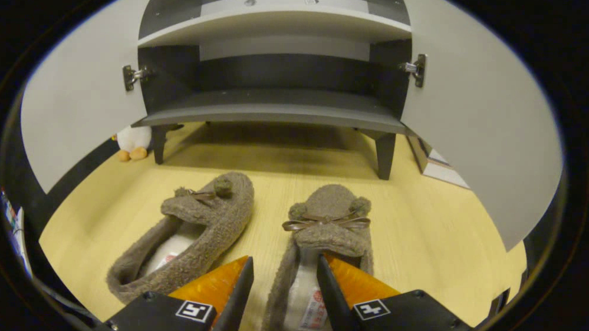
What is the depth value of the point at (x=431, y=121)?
About 0.174 metres

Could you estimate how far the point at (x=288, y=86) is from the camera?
About 0.481 metres

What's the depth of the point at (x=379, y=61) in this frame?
About 0.338 metres

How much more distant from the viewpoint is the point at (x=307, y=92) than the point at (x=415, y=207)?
About 0.130 metres

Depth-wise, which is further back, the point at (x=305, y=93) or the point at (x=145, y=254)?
The point at (x=305, y=93)

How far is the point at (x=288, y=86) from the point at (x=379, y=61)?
About 0.258 metres

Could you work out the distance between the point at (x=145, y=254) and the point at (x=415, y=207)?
About 0.381 metres

